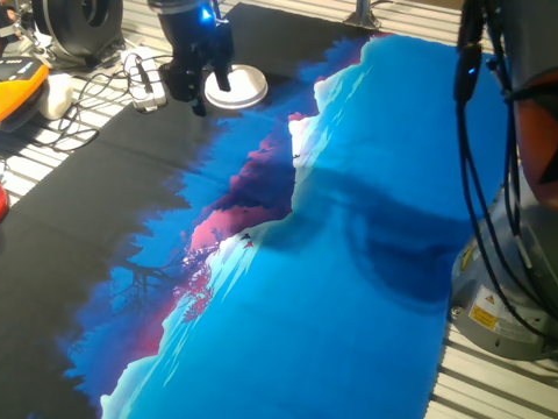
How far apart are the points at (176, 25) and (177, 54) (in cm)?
4.9
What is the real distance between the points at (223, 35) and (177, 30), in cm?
10.8
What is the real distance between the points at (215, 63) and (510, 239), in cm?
49.5
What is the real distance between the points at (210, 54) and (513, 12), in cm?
43.5
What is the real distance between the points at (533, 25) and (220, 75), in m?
0.486
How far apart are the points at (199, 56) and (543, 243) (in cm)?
51.5
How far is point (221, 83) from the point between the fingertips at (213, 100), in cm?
3.4
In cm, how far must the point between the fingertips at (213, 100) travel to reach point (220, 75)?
4.1
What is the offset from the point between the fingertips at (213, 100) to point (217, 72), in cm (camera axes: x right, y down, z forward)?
0.8, -4.3, -0.3
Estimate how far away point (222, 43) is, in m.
0.816
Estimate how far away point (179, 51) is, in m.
0.737
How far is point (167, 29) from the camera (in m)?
0.719
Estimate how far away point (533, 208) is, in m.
0.544
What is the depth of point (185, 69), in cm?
78.2
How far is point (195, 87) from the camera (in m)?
0.777
